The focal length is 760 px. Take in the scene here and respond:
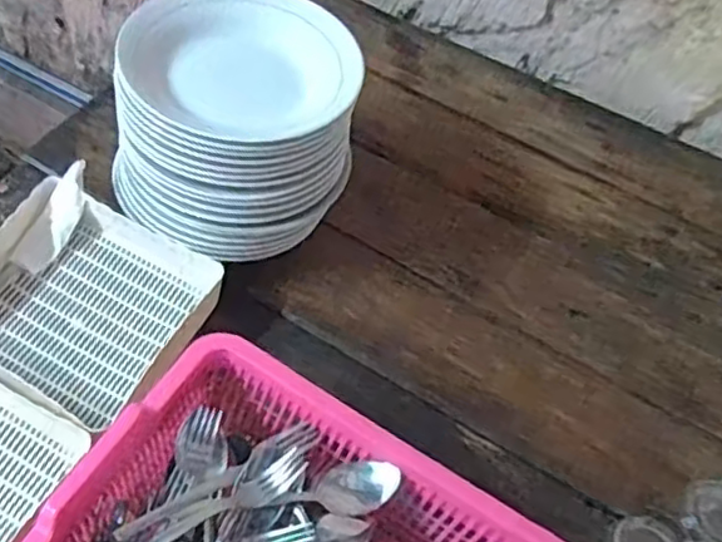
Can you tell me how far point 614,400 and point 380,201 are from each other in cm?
31.4

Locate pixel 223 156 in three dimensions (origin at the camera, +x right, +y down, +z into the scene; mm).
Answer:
(-129, -105, 704)

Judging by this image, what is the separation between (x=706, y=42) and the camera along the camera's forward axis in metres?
1.03

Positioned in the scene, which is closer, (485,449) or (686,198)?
(485,449)

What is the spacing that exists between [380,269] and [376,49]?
0.34 meters

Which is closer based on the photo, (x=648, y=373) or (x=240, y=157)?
(x=240, y=157)

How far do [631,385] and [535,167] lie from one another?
0.29m

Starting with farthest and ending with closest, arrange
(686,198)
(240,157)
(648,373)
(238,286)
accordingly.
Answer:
(686,198)
(648,373)
(238,286)
(240,157)

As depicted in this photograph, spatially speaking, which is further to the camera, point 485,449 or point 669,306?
point 669,306

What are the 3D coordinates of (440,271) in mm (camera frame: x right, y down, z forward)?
(77, 3, 866)

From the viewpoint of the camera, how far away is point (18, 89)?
1.57 meters

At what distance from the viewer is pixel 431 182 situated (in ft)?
3.10

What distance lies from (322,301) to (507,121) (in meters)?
0.40

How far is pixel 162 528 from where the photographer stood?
524 mm

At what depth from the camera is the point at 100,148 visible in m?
0.85

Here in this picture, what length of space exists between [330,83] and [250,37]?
0.304 feet

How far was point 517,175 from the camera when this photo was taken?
984 mm

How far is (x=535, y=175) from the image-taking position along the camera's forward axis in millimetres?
990

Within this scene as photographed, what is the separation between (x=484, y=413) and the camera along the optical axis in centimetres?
76.6

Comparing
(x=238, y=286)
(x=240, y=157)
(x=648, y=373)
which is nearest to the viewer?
(x=240, y=157)

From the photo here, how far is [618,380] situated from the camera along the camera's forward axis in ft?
2.75

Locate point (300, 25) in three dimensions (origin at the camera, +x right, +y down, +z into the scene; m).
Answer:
(-0.064, -0.231, 0.750)

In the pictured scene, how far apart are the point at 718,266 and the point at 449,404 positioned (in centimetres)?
37.6
